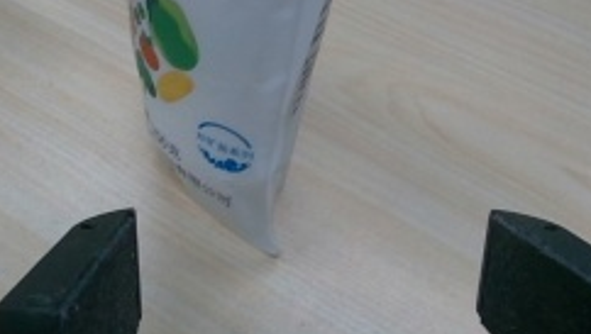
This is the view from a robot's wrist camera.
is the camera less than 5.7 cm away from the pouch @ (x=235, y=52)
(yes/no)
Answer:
no
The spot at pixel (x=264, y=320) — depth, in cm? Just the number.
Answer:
16.3
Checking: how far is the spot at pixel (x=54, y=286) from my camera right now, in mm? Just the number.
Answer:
68
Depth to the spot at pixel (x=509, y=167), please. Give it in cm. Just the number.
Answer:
22.6
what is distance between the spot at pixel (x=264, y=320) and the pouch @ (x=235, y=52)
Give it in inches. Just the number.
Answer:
3.3
